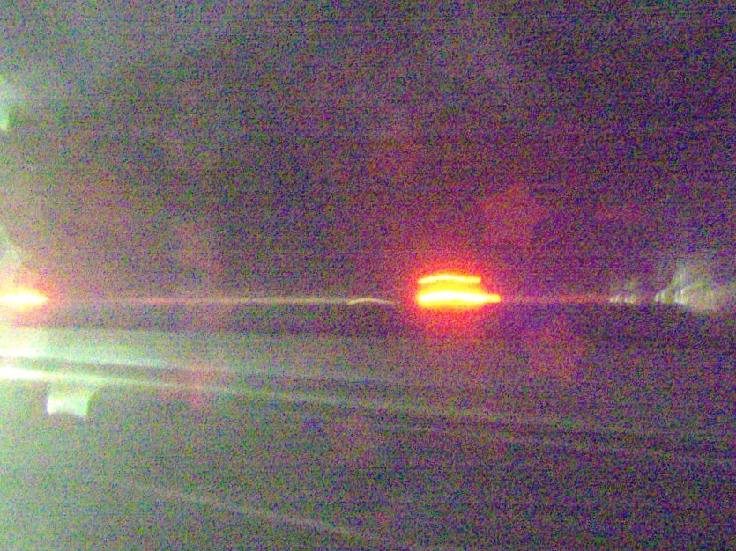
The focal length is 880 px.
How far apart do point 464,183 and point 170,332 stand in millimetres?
45078

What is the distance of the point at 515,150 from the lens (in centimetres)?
5774

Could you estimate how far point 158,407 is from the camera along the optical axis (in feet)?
38.5

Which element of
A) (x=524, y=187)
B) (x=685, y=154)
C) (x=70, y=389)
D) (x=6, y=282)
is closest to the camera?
(x=70, y=389)

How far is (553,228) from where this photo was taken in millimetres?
42322

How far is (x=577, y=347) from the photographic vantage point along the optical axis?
10.5 metres

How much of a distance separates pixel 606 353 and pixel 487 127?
49756 mm

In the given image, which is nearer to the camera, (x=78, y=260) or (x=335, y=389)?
(x=335, y=389)

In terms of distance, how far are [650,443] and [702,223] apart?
30509 millimetres

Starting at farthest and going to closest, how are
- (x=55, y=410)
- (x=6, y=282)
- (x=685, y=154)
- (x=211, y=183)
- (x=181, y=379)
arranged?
1. (x=6, y=282)
2. (x=211, y=183)
3. (x=685, y=154)
4. (x=181, y=379)
5. (x=55, y=410)

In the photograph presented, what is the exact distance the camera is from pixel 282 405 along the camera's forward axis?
12353 millimetres

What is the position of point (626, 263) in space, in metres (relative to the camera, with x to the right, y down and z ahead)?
(10.93, -0.47, 39.89)

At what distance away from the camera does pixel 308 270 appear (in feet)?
157

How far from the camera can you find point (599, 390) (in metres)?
10.2

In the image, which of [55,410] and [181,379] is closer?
[55,410]

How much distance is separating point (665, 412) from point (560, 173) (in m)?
45.2

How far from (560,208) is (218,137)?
122ft

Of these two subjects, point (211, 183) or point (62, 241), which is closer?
point (211, 183)

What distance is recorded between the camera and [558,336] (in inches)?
445

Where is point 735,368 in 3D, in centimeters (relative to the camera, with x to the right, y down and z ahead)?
(365, 92, 947)

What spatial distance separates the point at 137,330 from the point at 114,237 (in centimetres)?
5056

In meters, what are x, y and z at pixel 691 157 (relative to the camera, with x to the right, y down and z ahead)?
(16.73, -6.03, 49.10)

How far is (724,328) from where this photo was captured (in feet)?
32.6
